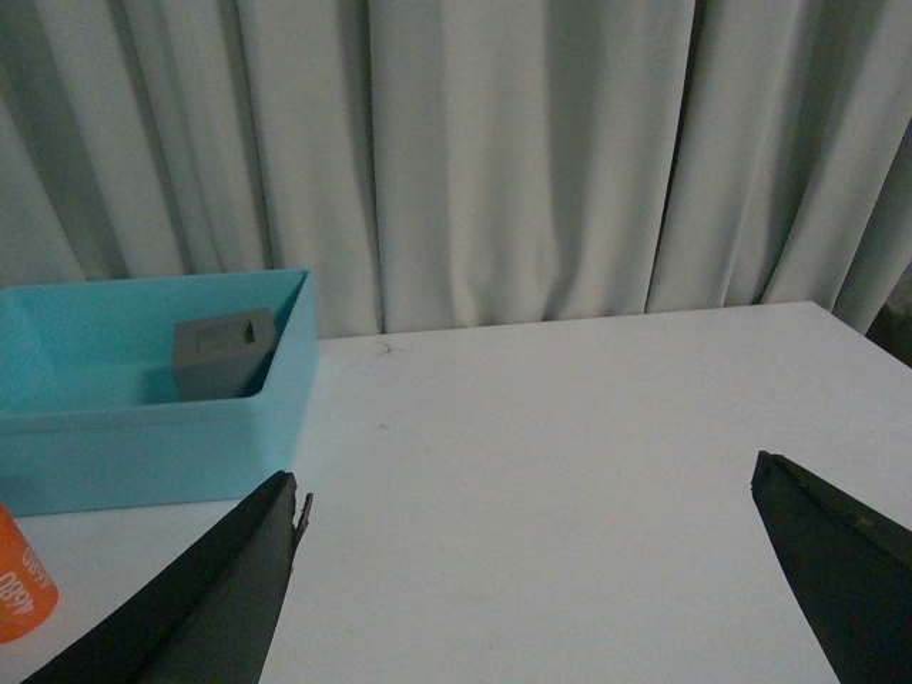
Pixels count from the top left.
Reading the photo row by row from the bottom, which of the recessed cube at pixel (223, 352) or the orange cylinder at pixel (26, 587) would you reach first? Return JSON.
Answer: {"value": "the orange cylinder"}
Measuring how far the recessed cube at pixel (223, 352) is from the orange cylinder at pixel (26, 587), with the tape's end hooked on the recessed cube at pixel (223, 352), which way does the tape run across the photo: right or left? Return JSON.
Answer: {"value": "left"}
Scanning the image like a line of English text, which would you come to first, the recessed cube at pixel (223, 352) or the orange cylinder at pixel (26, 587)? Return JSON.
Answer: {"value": "the orange cylinder"}
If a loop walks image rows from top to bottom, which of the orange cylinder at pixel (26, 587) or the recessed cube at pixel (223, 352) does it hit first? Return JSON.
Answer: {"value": "the recessed cube"}
